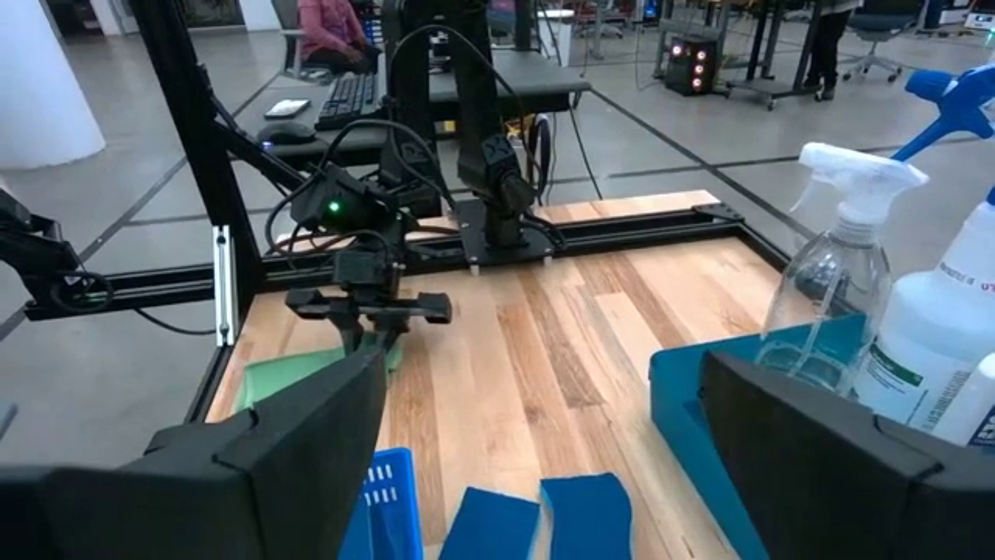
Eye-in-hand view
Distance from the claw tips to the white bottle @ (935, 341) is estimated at 40.2 centimeters.
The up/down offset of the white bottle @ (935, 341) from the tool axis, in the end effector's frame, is 11.4 centimeters down.
